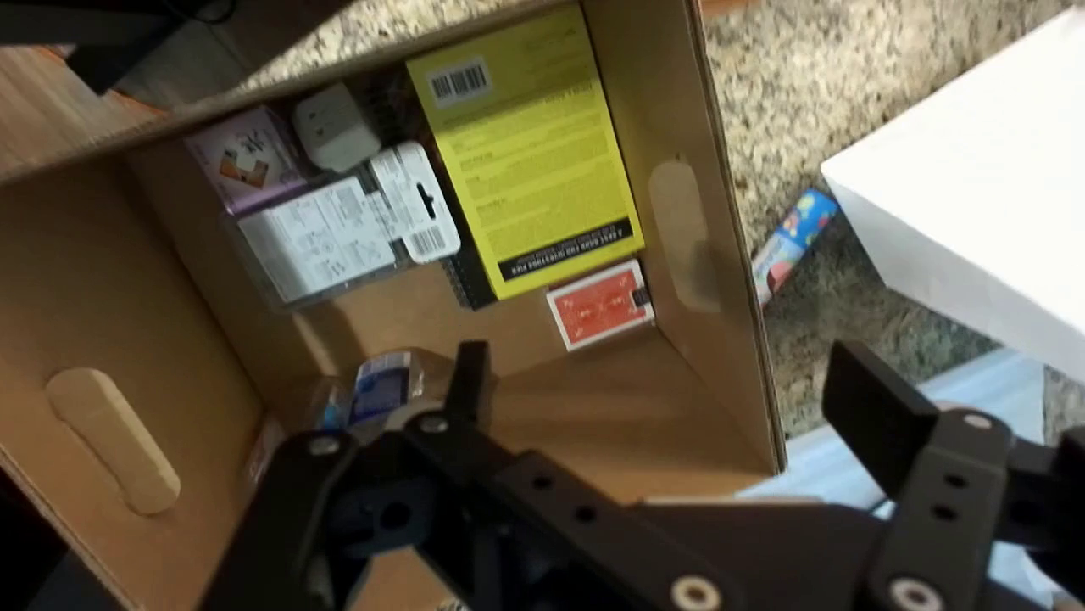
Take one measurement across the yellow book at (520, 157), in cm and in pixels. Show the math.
Physical size ≈ 13.8 cm
Opposite edges: (451, 182), (612, 126)
Size in the image = √((612 − 451)² + (182 − 126)²) = 170 px
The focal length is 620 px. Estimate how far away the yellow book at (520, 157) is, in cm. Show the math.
Depth = focal length × physical size / size in the image = 620 × 13.8 / 170 = 50.3 cm
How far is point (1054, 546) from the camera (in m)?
0.113
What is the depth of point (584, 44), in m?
0.481
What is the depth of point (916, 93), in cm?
58.8
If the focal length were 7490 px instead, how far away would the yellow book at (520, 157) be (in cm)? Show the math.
Depth = focal length × physical size / size in the image = 7490 × 13.8 / 170 = 608.0 cm
